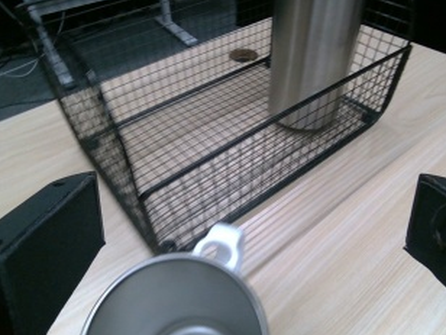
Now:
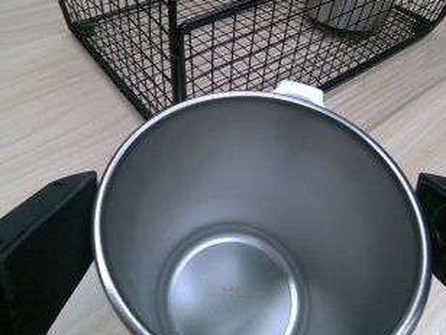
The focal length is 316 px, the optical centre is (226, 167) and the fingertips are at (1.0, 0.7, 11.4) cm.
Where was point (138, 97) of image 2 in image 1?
[129, 206]
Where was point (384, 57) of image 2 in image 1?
[333, 151]
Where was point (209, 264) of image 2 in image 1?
out of view
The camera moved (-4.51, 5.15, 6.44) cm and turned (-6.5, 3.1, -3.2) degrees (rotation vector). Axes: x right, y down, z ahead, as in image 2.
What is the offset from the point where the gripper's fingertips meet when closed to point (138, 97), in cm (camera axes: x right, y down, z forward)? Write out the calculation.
In image 1: (129, 206)
Lens distortion: small
With the camera's turn undone = (129, 206) rotated by (6.5, -3.1, 3.2) degrees = (110, 164)
Shift in y = 164 − 97 = 67 px
Pixels from centre = 164 − 167 = -3 px
Depth = (focal length × move down − pixels from centre × move ahead) ÷ shift = (316 × 5.15 − (-3) × 6.44) ÷ 67 = (1627.4 − (-19.32)) ÷ 67 = 1646.72 ÷ 67 = 24.6 cm
Right of the camera = (x − centre x) × depth ÷ focal length = (138 − 226) × 24.6 ÷ 316 = -6.9 cm
Down from the camera = (y − centre y) × depth ÷ focal length = (97 − 167) × 24.6 ÷ 316 = -5.4 cm
From the fingertips = (right, down, depth) − fingertips = (-6.9, -5.4, 24.6) − (1.0, 0.7, 11.4) = (-7.9, -6.1, 13.2) cm
Between the fingers? no
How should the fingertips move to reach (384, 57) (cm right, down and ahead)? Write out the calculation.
In image 1: (333, 151)
Lens distortion: small
With the camera's turn undone = (333, 151) rotated by (6.5, -3.1, 3.2) degrees = (317, 121)
Shift in x = 317 − 384 = -67 px
Pixels from centre = 317 − 226 = 91 px
Depth = (focal length × move right − pixels from centre × move ahead) ÷ shift = (316 × (-4.51) − 91 × 6.44) ÷ (-67) = (-1425.16 − 586.04) ÷ (-67) = -2011.2 ÷ (-67) = 30.0 cm
Right of the camera ≈ 15.2 cm
Down from the camera ≈ -10.6 cm
From the fingertips = (right, down, depth) − fingertips = (15.2, -10.6, 30.0) − (1.0, 0.7, 11.4) = (14.2, -11.3, 18.6) cm
Between the fingers? no
